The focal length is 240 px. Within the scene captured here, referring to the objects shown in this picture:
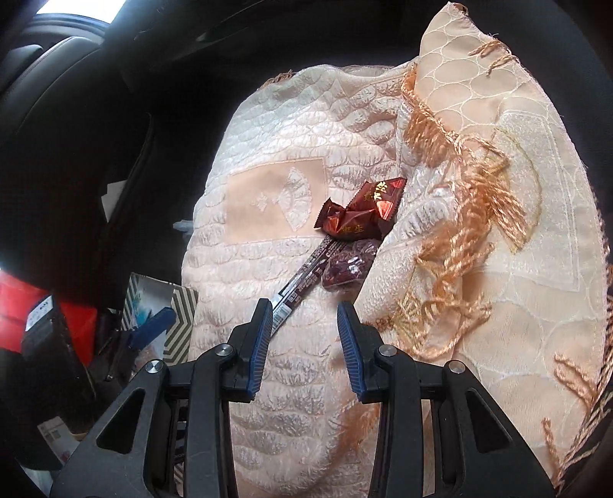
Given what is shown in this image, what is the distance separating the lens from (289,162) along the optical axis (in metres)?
0.284

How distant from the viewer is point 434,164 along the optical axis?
15.1 cm

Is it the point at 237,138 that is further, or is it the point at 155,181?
the point at 155,181

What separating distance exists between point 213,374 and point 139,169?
0.520 m

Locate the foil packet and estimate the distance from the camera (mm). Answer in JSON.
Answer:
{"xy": [360, 213], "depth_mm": 222}

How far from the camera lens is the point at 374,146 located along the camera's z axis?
26.5 cm

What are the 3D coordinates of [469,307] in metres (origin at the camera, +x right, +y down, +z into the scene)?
(0.071, 0.025, 0.081)

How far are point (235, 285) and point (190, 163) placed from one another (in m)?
0.472

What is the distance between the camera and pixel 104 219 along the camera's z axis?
1.140 feet

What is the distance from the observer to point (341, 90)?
0.263 meters

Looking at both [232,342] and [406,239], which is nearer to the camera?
[232,342]

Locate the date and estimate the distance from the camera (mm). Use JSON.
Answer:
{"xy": [345, 268], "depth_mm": 185}

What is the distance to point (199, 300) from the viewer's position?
0.872 ft

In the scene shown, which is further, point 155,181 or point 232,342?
point 155,181

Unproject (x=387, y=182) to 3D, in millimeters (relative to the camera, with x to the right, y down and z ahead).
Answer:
(84, -67, 218)

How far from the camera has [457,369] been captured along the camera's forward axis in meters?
0.063

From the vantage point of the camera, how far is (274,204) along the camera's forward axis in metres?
0.289

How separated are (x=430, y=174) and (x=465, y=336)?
127mm

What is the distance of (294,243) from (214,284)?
4.25 inches
